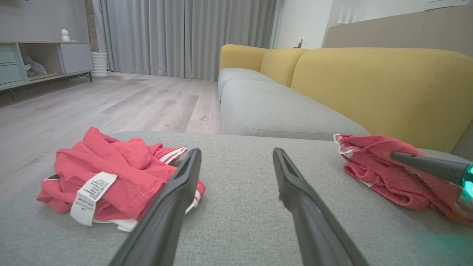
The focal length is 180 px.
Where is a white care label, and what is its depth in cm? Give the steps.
Position in the image: (91, 192)
Opposite edges: (77, 221), (103, 172)
Apparent size = sqrt((103 - 77)^2 + (221 - 172)^2) = 55 px
Real size ≈ 5.6 cm
Distance from the camera = focal length * real size / apparent size = 180 * 5.6 / 55 = 18.3 cm
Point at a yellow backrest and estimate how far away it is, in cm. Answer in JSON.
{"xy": [400, 89], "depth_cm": 65.3}
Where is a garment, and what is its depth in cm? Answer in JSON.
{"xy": [408, 186], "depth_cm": 25.0}
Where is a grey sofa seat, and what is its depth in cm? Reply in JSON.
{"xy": [266, 110], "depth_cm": 72.8}
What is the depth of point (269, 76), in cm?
219.2
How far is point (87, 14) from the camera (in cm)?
230.9
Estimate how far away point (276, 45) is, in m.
3.008
